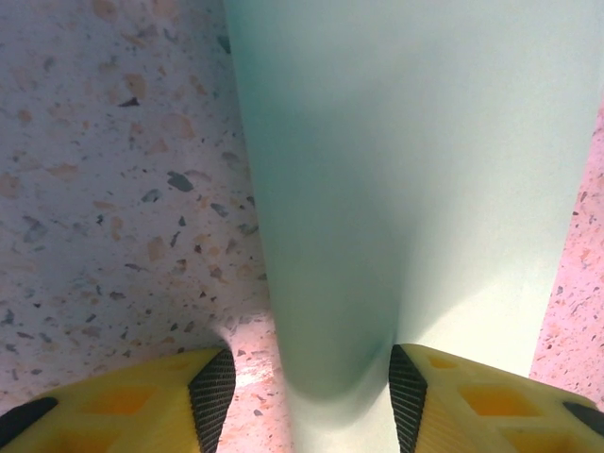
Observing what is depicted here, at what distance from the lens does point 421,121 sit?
7.9 centimetres

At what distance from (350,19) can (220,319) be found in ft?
0.225

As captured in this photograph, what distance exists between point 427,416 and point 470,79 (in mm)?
71

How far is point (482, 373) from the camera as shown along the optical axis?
7.2 centimetres

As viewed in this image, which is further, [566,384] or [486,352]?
[566,384]

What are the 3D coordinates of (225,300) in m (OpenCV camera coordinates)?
(-0.018, 0.017, 0.084)

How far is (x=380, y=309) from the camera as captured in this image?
9.6 cm

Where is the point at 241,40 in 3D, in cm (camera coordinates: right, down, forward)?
(-1.1, -3.2, 6.4)

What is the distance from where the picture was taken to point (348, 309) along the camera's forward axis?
93mm

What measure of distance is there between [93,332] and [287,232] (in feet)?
0.152

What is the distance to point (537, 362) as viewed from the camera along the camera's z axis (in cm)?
13.4

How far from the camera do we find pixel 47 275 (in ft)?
0.229

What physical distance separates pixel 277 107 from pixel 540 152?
70mm

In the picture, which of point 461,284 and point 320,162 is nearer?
point 320,162

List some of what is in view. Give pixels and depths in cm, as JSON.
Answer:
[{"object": "paper", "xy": [396, 170], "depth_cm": 8.2}]

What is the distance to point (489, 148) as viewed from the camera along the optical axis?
8.8 centimetres

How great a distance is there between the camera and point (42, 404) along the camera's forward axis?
0.062 m

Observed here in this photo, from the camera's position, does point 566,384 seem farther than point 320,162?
Yes
